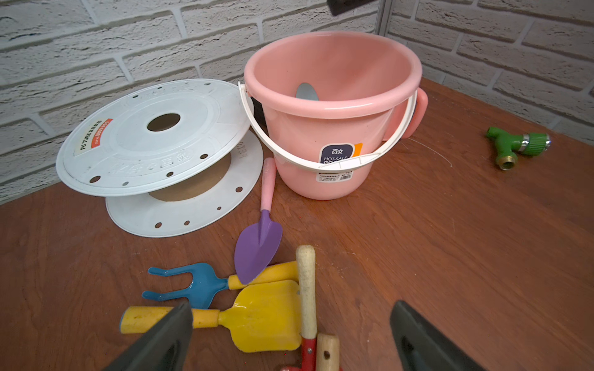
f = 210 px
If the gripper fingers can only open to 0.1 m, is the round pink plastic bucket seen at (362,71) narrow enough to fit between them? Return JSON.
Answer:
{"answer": false}
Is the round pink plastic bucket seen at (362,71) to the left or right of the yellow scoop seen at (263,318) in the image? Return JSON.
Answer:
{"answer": "right"}
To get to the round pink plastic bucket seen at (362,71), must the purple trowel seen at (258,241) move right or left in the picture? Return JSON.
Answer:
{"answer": "right"}
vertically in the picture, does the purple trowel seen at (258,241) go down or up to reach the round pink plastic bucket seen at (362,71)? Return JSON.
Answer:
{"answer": "up"}
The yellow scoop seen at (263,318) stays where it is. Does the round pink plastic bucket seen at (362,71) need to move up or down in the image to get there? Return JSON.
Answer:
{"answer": "down"}
